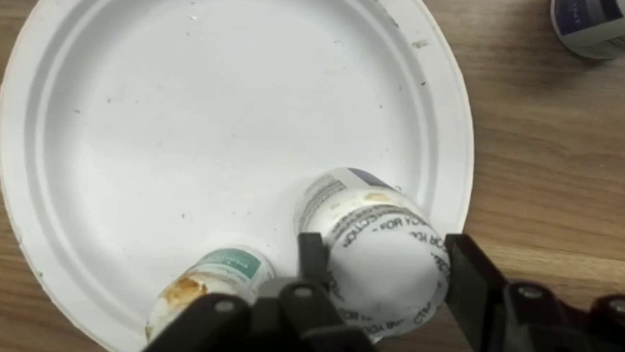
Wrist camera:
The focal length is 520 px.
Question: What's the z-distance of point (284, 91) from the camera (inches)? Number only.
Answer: 9.9

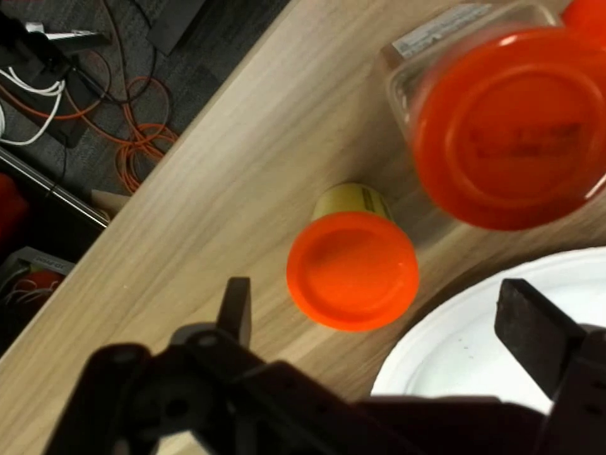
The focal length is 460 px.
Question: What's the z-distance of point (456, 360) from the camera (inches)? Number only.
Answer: 10.1

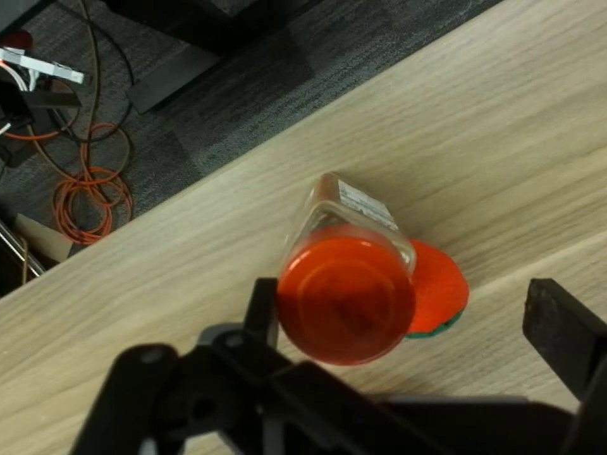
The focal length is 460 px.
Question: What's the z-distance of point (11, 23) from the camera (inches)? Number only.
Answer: 14.4

